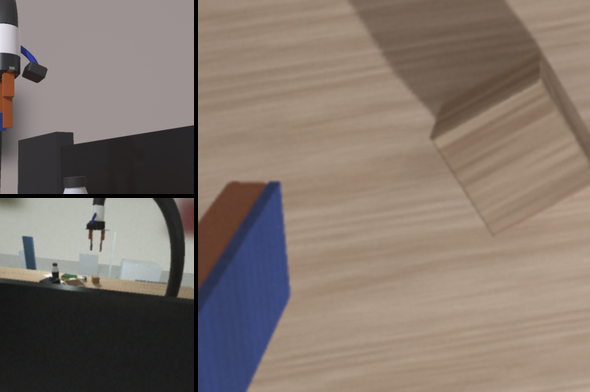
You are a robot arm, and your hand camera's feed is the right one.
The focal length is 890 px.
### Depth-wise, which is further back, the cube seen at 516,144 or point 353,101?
point 353,101

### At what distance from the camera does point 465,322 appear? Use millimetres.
376

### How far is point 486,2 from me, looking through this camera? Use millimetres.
321

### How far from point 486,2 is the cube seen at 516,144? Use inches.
2.4

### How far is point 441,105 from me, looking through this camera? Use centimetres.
33.4

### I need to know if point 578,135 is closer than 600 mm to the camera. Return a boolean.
True

